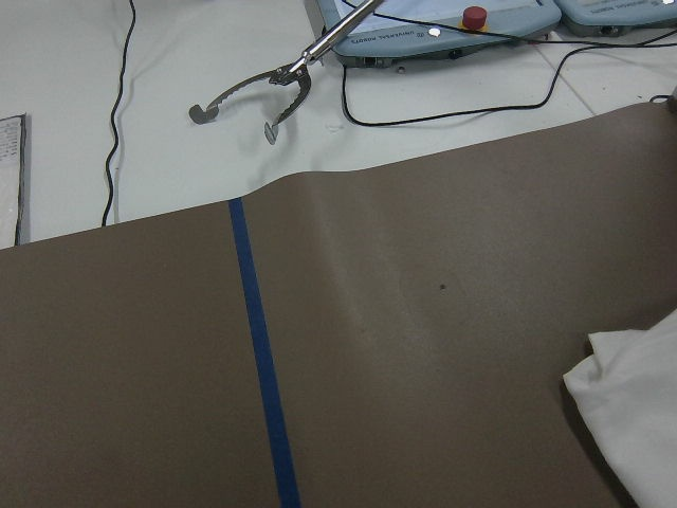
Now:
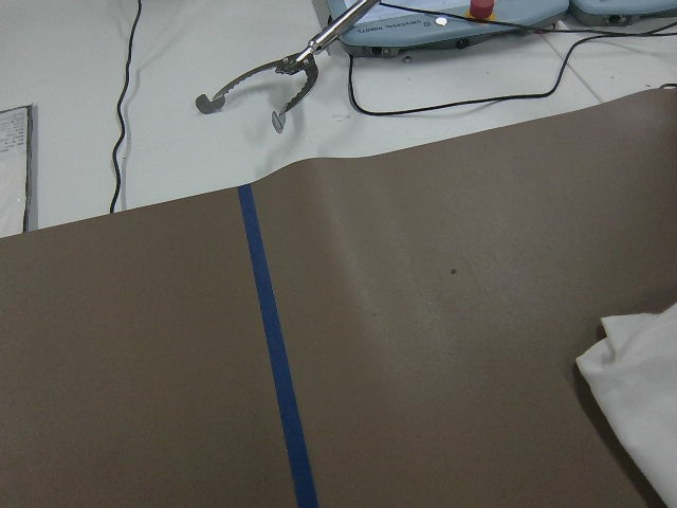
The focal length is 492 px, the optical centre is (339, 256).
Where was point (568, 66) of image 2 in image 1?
[560, 76]
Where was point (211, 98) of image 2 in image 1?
[204, 109]
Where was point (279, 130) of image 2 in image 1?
[272, 142]
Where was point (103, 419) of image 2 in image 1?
[91, 436]
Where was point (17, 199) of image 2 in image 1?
[9, 210]
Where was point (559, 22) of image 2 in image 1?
[551, 33]
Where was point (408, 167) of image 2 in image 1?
[399, 181]
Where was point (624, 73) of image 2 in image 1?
[616, 84]
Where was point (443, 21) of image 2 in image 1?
[436, 32]
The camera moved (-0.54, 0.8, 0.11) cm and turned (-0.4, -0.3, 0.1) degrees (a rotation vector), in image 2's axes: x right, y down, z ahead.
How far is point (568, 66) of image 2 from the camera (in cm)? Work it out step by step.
Match in image 1: (560, 76)
Lens distortion: small
Without the rotation = (560, 76) rotated by (0.4, 0.3, -0.1) degrees = (563, 71)
Parallax in x = 563 - 568 = -5 px, too small to triangulate
Depth ≈ 59.9 cm
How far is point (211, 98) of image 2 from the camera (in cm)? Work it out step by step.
Match in image 1: (204, 109)
Lens distortion: small
Without the rotation = (204, 109) rotated by (0.4, 0.3, -0.1) degrees = (206, 106)
Parallax in y = 106 - 98 = 8 px, too small to triangulate
Depth ≈ 59.8 cm
